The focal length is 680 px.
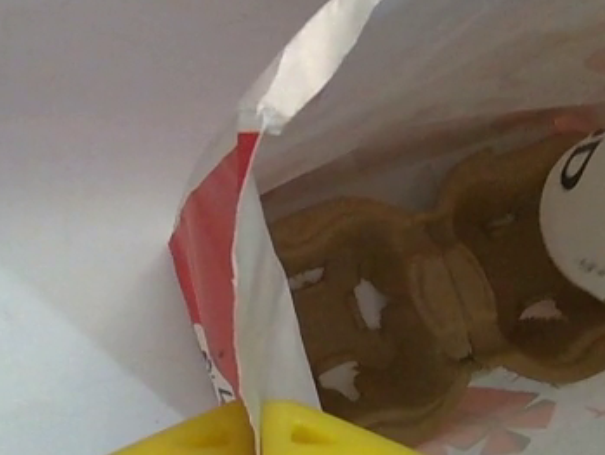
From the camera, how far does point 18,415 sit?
301 mm

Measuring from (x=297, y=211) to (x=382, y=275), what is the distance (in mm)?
49

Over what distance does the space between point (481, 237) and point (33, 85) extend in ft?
0.733

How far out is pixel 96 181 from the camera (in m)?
0.316

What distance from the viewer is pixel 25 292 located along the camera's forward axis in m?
0.306

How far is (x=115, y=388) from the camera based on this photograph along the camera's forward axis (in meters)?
0.311

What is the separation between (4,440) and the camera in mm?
300

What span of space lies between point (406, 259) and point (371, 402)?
0.213 feet

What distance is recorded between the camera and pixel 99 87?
1.048ft

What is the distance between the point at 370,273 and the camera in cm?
32.7

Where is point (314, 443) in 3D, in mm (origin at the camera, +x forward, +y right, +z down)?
(81, 1, 25)

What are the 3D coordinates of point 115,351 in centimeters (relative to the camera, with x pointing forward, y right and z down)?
(31.2, -8.6, 5.7)

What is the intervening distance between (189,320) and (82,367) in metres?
0.053

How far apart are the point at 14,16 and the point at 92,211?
0.102m

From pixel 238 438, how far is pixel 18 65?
28.3 cm

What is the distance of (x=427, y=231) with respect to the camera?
0.319 m

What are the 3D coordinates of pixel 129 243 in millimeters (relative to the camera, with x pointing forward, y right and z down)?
(317, -82, 8)

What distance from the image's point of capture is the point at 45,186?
12.24 inches
